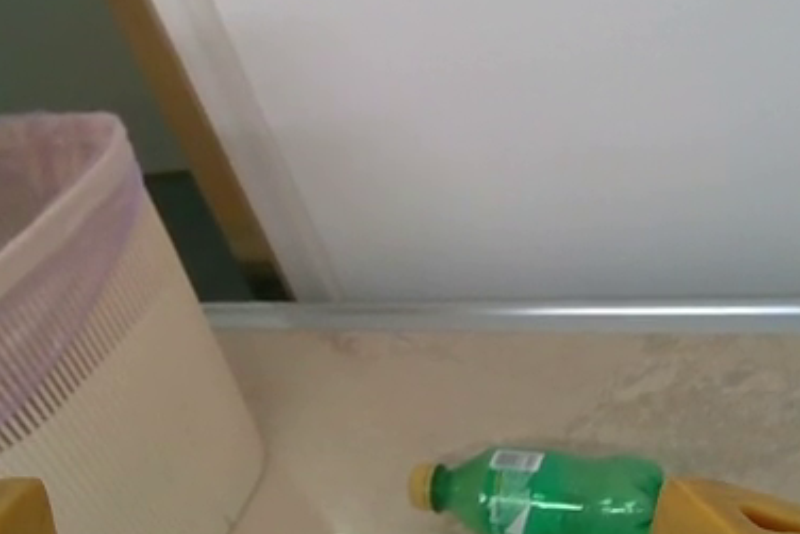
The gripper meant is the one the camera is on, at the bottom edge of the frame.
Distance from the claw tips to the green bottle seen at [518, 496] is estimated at forty-four centimetres.
